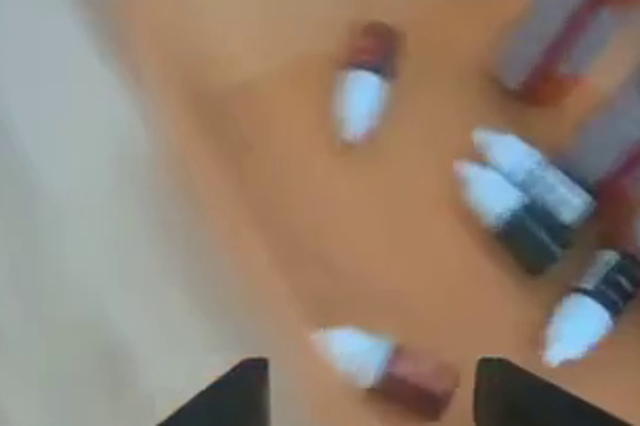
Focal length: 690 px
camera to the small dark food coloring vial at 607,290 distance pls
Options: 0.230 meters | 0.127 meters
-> 0.230 meters
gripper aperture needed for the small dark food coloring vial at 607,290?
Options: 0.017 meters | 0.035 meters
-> 0.017 meters
